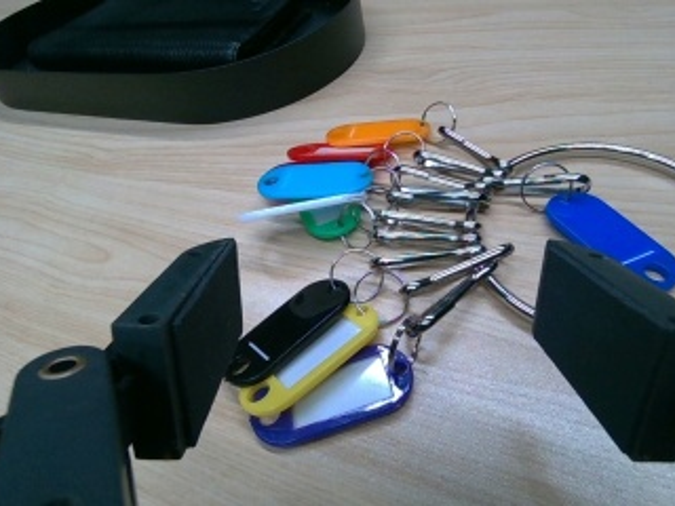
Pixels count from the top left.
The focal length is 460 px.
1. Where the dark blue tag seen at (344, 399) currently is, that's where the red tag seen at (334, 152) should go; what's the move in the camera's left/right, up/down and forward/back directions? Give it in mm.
right: 5, down: 85, back: 70
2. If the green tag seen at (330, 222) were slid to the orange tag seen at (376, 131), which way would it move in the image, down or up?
up
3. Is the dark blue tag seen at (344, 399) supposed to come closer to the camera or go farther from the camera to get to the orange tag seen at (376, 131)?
farther
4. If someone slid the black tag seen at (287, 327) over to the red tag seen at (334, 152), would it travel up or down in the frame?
up
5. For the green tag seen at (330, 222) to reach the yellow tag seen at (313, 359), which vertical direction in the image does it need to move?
down
